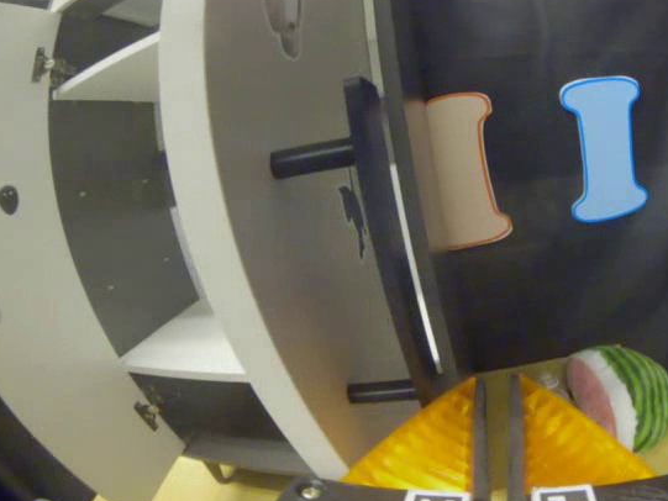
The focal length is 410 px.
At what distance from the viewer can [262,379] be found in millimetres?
91

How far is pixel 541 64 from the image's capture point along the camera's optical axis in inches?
17.23

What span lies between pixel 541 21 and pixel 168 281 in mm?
693

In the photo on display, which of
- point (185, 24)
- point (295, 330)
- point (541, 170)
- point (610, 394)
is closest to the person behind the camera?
point (185, 24)

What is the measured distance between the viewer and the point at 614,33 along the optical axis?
371 millimetres

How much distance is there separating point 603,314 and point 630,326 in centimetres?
6.0

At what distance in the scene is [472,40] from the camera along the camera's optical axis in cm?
45.8

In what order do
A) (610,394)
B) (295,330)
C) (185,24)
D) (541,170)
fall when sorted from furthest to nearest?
(541,170)
(610,394)
(295,330)
(185,24)

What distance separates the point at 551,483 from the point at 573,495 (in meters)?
0.01

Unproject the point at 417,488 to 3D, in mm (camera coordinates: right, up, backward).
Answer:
(13, -64, -79)

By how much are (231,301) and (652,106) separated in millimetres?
573

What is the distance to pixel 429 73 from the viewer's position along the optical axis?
19.02 inches

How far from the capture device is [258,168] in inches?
3.63

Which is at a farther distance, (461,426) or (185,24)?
(461,426)

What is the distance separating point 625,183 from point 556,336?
29.5cm

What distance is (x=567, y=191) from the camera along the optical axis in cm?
47.2

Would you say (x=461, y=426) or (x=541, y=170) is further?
(x=541, y=170)

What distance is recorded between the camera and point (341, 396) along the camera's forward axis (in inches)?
4.41

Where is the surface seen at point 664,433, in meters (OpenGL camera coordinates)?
(0.380, -0.289, -0.328)

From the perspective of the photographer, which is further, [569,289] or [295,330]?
[569,289]

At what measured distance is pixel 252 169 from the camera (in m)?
0.09

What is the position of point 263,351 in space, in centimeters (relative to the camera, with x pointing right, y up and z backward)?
(-1.7, -2.5, -8.8)

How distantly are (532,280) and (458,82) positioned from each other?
344 millimetres
